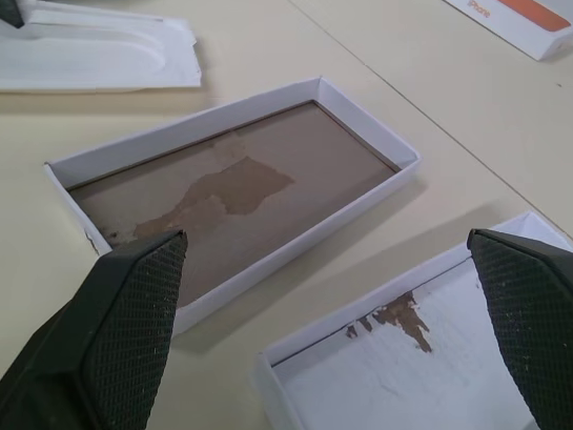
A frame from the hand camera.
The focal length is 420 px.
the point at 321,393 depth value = 16.9 centimetres
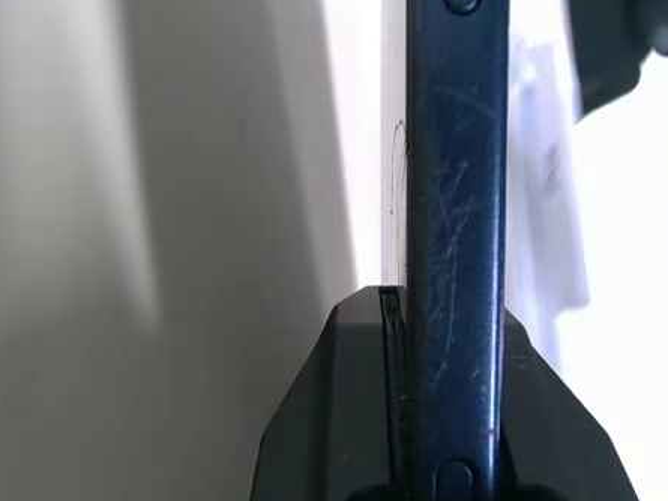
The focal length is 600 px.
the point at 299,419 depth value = 6.7 centimetres
